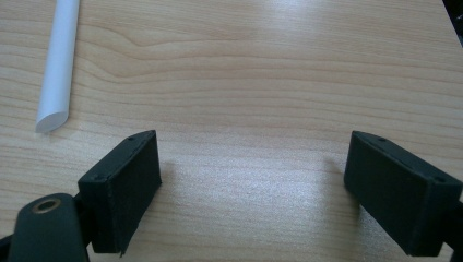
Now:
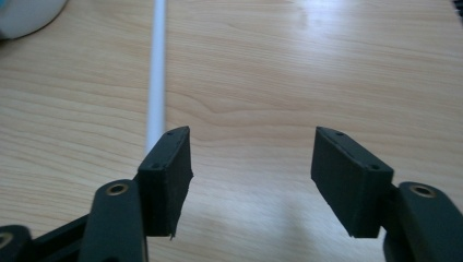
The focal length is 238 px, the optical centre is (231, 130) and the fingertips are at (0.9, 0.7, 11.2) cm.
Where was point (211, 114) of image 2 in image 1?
[134, 47]
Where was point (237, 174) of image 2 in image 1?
[161, 111]
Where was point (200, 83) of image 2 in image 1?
[123, 14]
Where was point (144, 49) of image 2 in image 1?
out of view
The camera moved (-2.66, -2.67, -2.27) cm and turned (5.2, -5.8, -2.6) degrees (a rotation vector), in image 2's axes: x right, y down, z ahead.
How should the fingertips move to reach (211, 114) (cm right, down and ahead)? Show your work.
Same point in image 1: (134, 47)
Lens distortion: small
Without the rotation = (134, 47) rotated by (-5.2, 5.8, 2.6) degrees = (166, 69)
Parallax in x = 166 - 211 = -45 px
Pixels from centre = 166 - 231 = -65 px
Depth = (focal length × move right - pixels from centre × move ahead) / parallax = (238 × (-2.66) - (-65) × (-2.27)) / (-45) = (-633.08 - 147.55) / (-45) = -780.63 / (-45) = 17.3 cm
Right of the camera = (x - centre x) × depth / focal length = (211 - 231) × 17.3 / 238 = -1.5 cm
Down from the camera = (y - centre y) × depth / focal length = (114 - 130) × 17.3 / 238 = -1.2 cm
Offset = (right, down, depth) - fingertips = (-1.5, -1.2, 17.3) - (0.9, 0.7, 11.2) = (-2.4, -1.9, 6.1) cm
Between the fingers? no
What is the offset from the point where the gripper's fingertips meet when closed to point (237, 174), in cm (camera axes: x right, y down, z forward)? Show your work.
Same point in image 1: (161, 111)
Lens distortion: small
Without the rotation = (161, 111) rotated by (-5.2, 5.8, 2.6) degrees = (187, 130)
Parallax in x = 187 - 237 = -50 px
Pixels from centre = 187 - 231 = -44 px
Depth = (focal length × move right - pixels from centre × move ahead) / parallax = (238 × (-2.66) - (-44) × (-2.27)) / (-50) = (-633.08 - 99.88) / (-50) = -732.96 / (-50) = 14.7 cm
Right of the camera = (x - centre x) × depth / focal length = (237 - 231) × 14.7 / 238 = 0.4 cm
Down from the camera = (y - centre y) × depth / focal length = (174 - 130) × 14.7 / 238 = 2.7 cm
Offset = (right, down, depth) - fingertips = (0.4, 2.7, 14.7) - (0.9, 0.7, 11.2) = (-0.5, 2.0, 3.5) cm
Between the fingers? no
